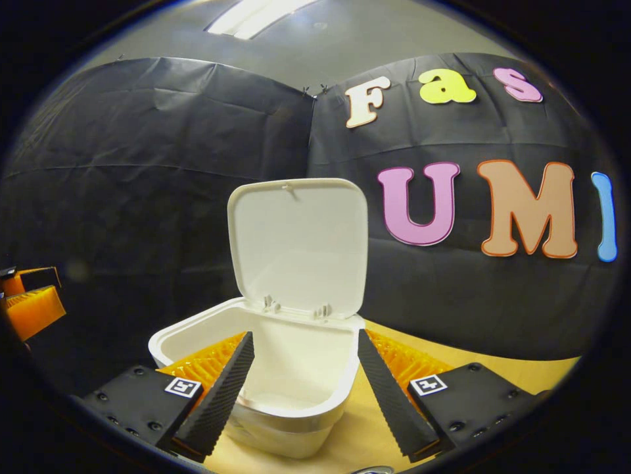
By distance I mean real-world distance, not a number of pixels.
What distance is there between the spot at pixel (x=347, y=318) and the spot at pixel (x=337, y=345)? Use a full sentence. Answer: The 3D distance between the spot at pixel (x=347, y=318) and the spot at pixel (x=337, y=345) comes to 4.6 centimeters.
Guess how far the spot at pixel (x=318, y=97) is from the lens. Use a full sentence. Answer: The spot at pixel (x=318, y=97) appears at a camera distance of 106.9 centimeters.
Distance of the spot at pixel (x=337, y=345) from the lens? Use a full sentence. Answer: The spot at pixel (x=337, y=345) appears at a camera distance of 27.0 centimeters.
